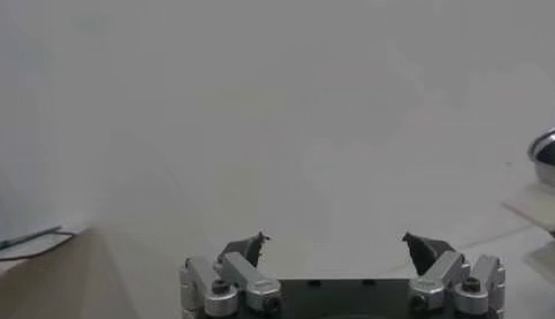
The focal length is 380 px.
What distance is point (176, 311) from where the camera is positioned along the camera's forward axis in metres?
0.725

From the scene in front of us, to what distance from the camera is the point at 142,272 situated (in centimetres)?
71.5

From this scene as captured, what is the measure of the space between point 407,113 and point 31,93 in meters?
0.643

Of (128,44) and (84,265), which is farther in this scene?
(84,265)

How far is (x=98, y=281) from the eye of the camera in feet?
2.362

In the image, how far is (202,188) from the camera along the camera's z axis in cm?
68.7

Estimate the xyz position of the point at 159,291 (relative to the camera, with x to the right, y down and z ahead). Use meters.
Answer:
(-0.214, 0.242, 0.720)

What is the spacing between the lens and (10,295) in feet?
2.395

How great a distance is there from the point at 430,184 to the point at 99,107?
0.597m

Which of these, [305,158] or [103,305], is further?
[103,305]

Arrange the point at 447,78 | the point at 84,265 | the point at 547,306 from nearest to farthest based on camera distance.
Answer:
the point at 547,306 → the point at 447,78 → the point at 84,265

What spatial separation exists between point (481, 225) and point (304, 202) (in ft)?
1.118

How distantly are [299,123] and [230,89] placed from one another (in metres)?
0.132

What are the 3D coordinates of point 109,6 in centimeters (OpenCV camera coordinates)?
(-27.3, -25.2, 64.5)

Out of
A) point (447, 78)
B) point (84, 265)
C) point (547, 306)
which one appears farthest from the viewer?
point (84, 265)

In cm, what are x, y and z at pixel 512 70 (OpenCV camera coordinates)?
(42.4, -16.0, 63.9)

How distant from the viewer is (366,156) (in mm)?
669

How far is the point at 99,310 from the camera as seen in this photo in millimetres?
729

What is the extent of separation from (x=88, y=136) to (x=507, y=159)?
2.463 ft

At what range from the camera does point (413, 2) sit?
0.625 metres

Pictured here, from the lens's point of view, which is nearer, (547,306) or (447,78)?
(547,306)

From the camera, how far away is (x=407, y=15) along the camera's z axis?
2.062ft

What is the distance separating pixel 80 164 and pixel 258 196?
312 millimetres
